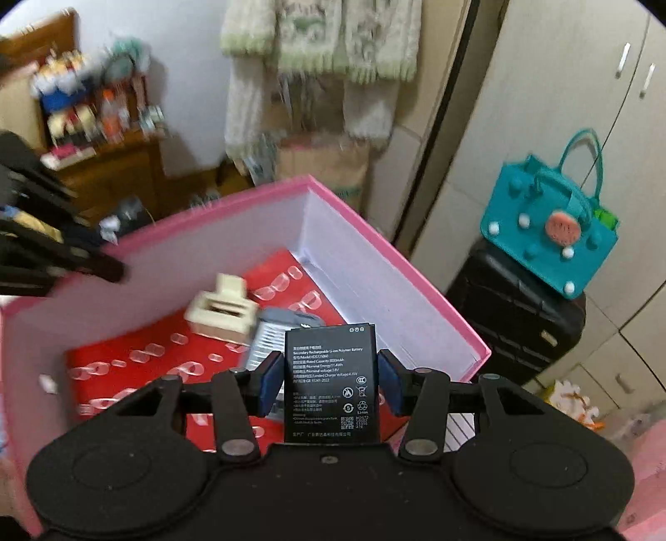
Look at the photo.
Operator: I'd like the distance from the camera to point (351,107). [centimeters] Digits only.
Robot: 96.2
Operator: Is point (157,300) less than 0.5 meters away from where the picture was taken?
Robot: yes
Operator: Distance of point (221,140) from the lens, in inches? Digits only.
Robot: 53.7
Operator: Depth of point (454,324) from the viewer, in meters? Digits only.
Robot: 0.196
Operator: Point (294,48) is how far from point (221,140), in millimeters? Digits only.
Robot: 886
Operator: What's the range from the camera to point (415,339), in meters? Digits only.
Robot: 0.233
